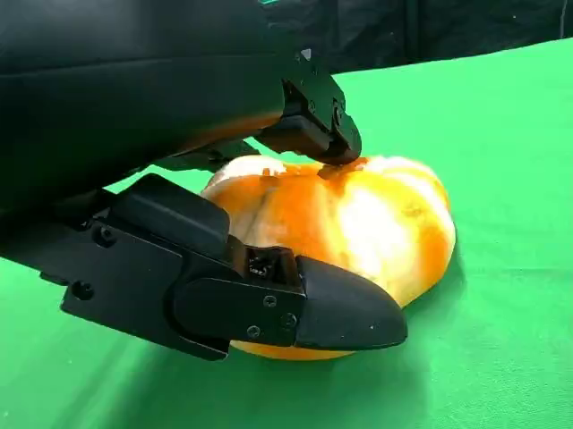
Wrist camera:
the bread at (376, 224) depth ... 11.4 centimetres
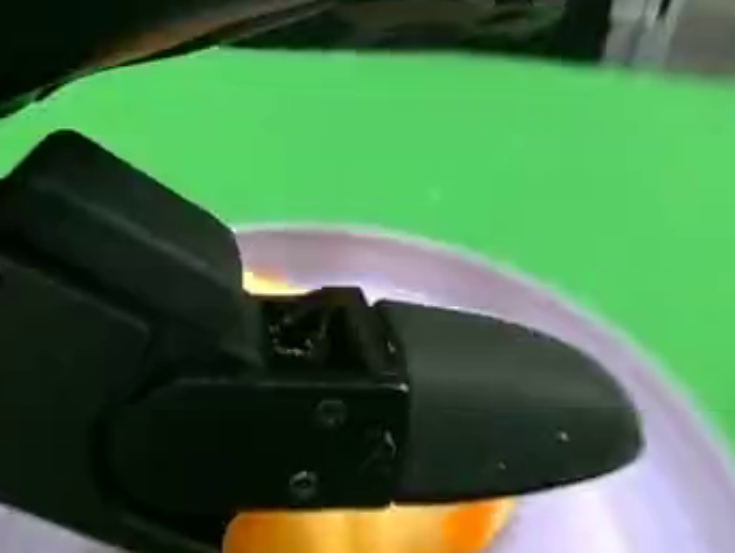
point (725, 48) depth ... 292.5 centimetres
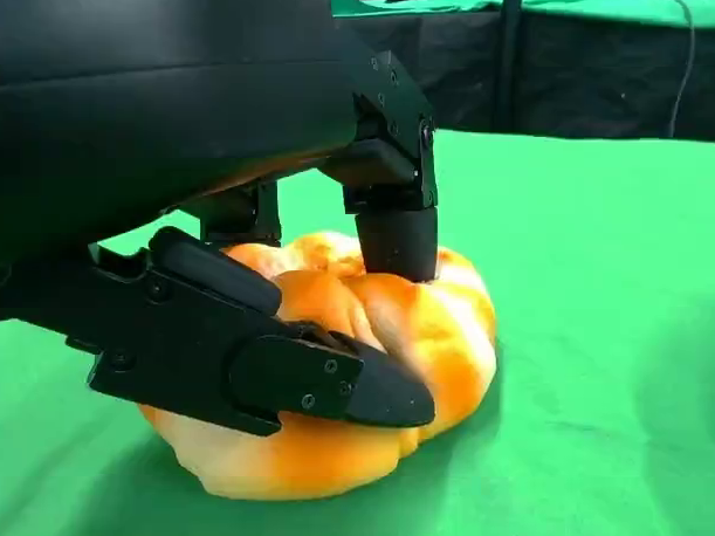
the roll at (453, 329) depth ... 12.4 centimetres
